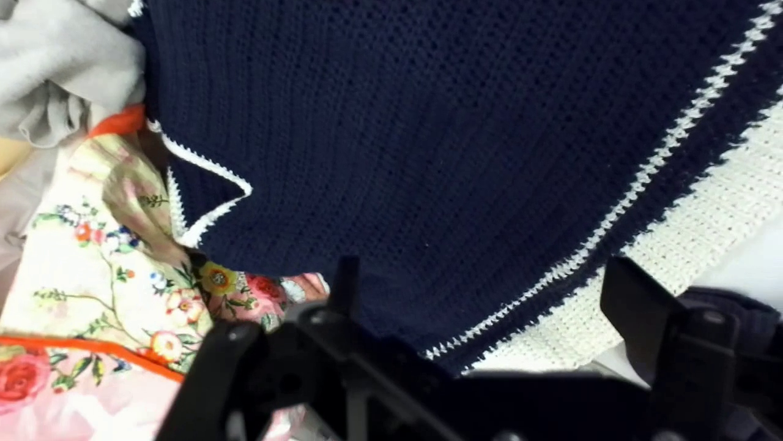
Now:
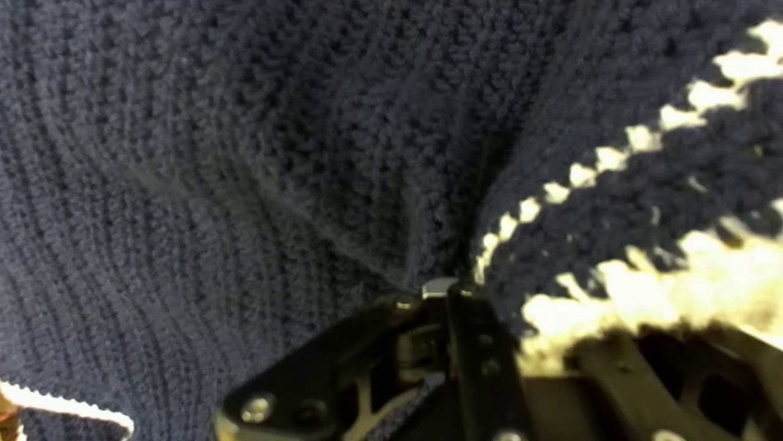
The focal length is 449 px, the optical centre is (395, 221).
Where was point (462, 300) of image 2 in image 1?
on the gripper
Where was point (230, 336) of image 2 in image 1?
[334, 149]
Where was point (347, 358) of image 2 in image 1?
on the gripper
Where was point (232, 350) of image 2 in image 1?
[331, 158]
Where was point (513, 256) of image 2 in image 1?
moved
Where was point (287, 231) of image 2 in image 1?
[393, 99]
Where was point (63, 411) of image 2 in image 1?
[200, 168]
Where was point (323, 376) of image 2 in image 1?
on the gripper
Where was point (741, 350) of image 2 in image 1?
on the gripper
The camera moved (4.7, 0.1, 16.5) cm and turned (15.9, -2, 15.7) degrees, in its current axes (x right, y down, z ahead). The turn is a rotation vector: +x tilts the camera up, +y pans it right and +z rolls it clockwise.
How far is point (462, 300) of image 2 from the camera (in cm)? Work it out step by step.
Match in image 1: it moves with the camera, so can't triangulate
Depth ≈ 12.3 cm
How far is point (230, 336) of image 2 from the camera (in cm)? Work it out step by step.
Match in image 1: (334, 149)
Lens distortion: small
Corrected for the turn = (334, 149) rotated by (-15.9, 2, -15.7) degrees = (350, 290)
Shift in x = 350 - 230 = 120 px
Pixels from centre = 350 - 395 = -45 px
Depth = (focal length · move right - pixels from centre · move ahead) / shift = (449 · 4.7 - (-45) · 16.5) / 120 = (2110.3 - (-742.5)) / 120 = 2852.8 / 120 = 23.8 cm
